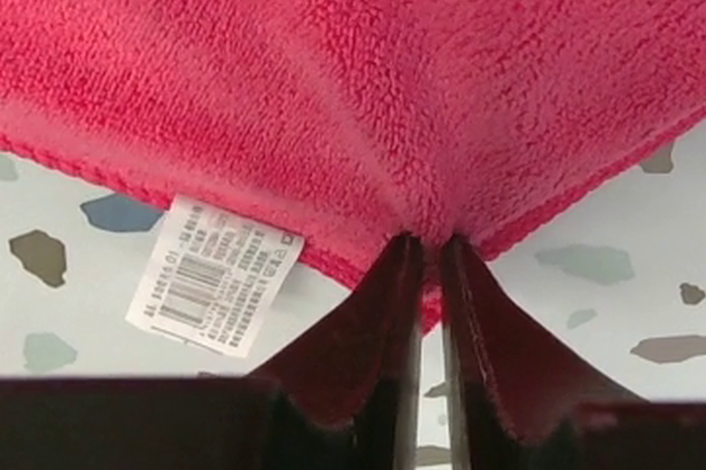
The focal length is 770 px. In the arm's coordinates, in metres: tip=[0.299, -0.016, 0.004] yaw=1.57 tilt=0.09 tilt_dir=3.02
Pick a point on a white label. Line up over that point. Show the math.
White label: at (215, 274)
Going straight down, the gripper lands at: (429, 244)
Error right in the picture: about -0.041 m
Error up in the picture: about 0.001 m
Picture right, in the arm's axes = (cos(yaw), sin(yaw)) = (cos(1.57), sin(1.57)) = (0.001, 1.000)
Picture up, in the arm's axes = (-sin(yaw), cos(yaw)) = (-1.000, 0.001)
Move = error right * picture right + error up * picture up = -0.041 * (0.001, 1.000) + 0.001 * (-1.000, 0.001) = (-0.001, -0.041) m
Goal = tip + move = (0.299, -0.016) + (-0.001, -0.041) = (0.298, -0.057) m
Distance to move = sqrt((-0.001)^2 + (-0.041)^2) = 0.041 m
Lined up to begin with (within 0.02 m)? 0.041 >= 0.02, so no
